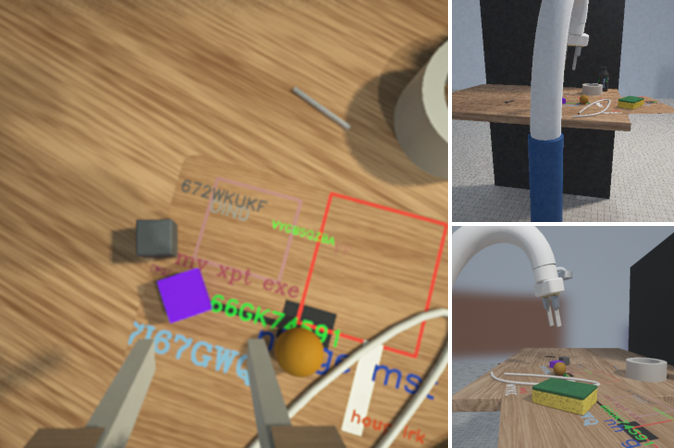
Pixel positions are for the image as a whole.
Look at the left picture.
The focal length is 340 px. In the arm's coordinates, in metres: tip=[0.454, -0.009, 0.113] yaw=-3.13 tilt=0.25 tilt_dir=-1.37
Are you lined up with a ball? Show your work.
Ball: at (300, 352)
Spot straight below the gripper: (218, 319)
Error right in the picture: about 0.065 m
Error up in the picture: about -0.021 m
Picture right, in the arm's axes = (cos(yaw), sin(yaw)) = (cos(-3.13), sin(-3.13)) = (-1.000, -0.012)
Picture up, in the arm's axes = (-sin(yaw), cos(yaw)) = (0.012, -1.000)
Move = error right * picture right + error up * picture up = 0.065 * (-1.000, -0.012) + (-0.021) * (0.012, -1.000) = (-0.065, 0.020) m
Goal = tip + move = (0.454, -0.009) + (-0.065, 0.020) = (0.389, 0.011) m
Length of the move = sqrt((-0.065)^2 + 0.020^2) = 0.068 m
Lined up (within 0.02 m)? 0.068 >= 0.02, so no
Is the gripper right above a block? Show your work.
Block: at (185, 295)
Spot straight below the gripper: (218, 319)
Error right in the picture: about -0.027 m
Error up in the picture: about 0.021 m
Picture right, in the arm's axes = (cos(yaw), sin(yaw)) = (cos(-3.13), sin(-3.13)) = (-1.000, -0.012)
Picture up, in the arm's axes = (-sin(yaw), cos(yaw)) = (0.012, -1.000)
Move = error right * picture right + error up * picture up = -0.027 * (-1.000, -0.012) + 0.021 * (0.012, -1.000) = (0.027, -0.021) m
Goal = tip + move = (0.454, -0.009) + (0.027, -0.021) = (0.481, -0.030) m
Length of the move = sqrt(0.027^2 + (-0.021)^2) = 0.034 m
Lined up (within 0.02 m)? 0.034 >= 0.02, so no
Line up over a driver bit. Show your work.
Driver bit: at (321, 108)
Spot straight below the gripper: (218, 319)
Error right in the picture: about 0.095 m
Error up in the picture: about 0.194 m
Picture right, in the arm's axes = (cos(yaw), sin(yaw)) = (cos(-3.13), sin(-3.13)) = (-1.000, -0.012)
Picture up, in the arm's axes = (-sin(yaw), cos(yaw)) = (0.012, -1.000)
Move = error right * picture right + error up * picture up = 0.095 * (-1.000, -0.012) + 0.194 * (0.012, -1.000) = (-0.093, -0.195) m
Goal = tip + move = (0.454, -0.009) + (-0.093, -0.195) = (0.361, -0.204) m
Length of the move = sqrt((-0.093)^2 + (-0.195)^2) = 0.216 m
Lined up before moving (within 0.02 m)? 0.216 >= 0.02, so no
